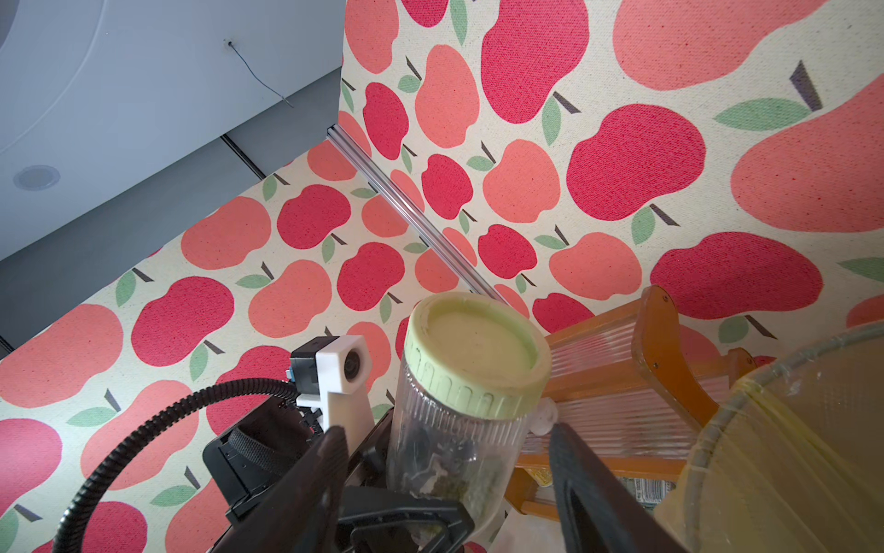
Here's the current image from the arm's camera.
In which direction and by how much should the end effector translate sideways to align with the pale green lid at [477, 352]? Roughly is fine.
Right: 16 millimeters
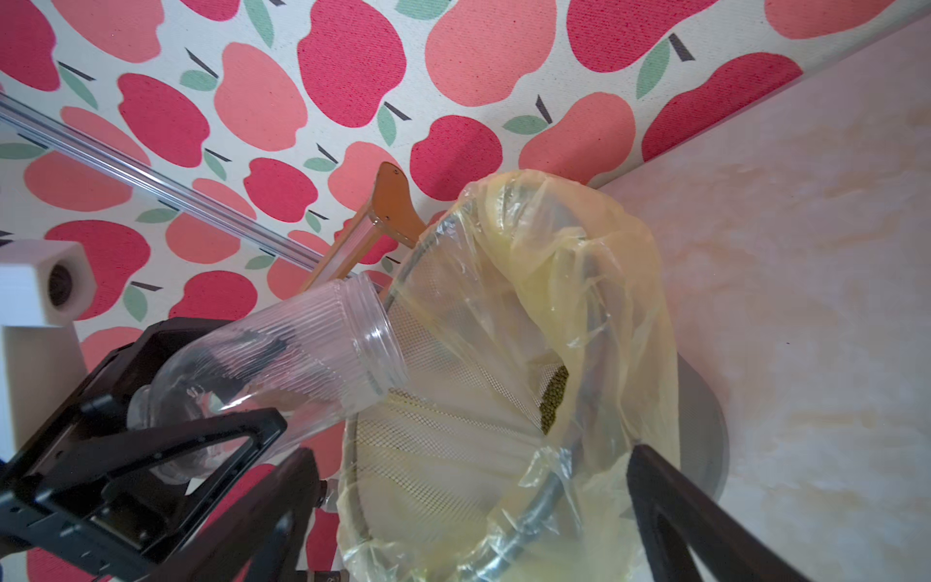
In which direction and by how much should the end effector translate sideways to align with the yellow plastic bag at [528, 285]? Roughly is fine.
Right: 35 millimeters
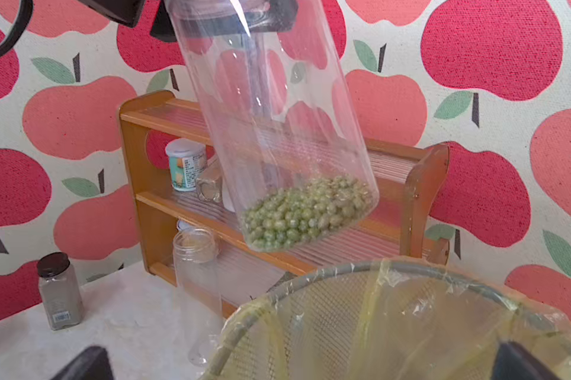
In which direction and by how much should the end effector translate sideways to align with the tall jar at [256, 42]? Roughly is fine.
Left: 16 millimeters
